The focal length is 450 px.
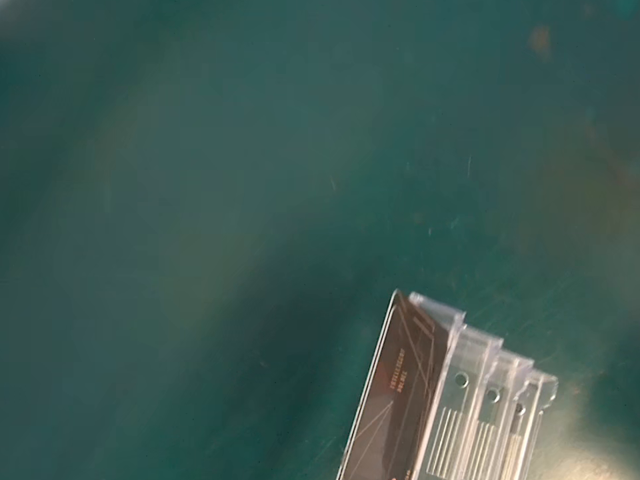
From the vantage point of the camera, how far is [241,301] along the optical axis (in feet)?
0.91

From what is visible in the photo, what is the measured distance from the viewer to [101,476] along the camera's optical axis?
0.26 meters

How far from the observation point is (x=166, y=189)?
0.973ft

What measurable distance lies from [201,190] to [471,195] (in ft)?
0.56

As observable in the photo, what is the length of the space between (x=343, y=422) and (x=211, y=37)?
0.25 meters

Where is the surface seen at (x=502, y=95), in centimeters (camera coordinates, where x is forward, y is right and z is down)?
(30.1, 12.4, -8.9)

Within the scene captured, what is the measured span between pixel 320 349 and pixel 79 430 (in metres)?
0.14

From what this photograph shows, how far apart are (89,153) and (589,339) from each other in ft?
1.09

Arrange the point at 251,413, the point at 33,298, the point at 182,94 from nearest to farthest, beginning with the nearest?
the point at 251,413, the point at 33,298, the point at 182,94

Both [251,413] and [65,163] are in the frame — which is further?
[65,163]

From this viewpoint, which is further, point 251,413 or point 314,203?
point 314,203

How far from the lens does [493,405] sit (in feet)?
0.83

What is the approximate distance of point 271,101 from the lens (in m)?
0.31

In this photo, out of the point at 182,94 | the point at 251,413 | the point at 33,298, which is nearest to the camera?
the point at 251,413

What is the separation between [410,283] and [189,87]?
186 mm

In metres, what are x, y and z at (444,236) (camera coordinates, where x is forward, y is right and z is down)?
(0.280, 0.080, -0.001)

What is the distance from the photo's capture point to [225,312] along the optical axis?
27.6cm

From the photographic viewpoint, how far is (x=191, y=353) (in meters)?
0.27

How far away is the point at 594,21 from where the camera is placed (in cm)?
31.0

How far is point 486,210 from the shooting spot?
0.926 ft

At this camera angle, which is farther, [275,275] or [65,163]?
[65,163]

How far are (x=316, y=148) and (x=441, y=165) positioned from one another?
0.08 m

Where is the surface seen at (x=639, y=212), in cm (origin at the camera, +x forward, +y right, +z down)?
(27.6, 21.0, -1.7)
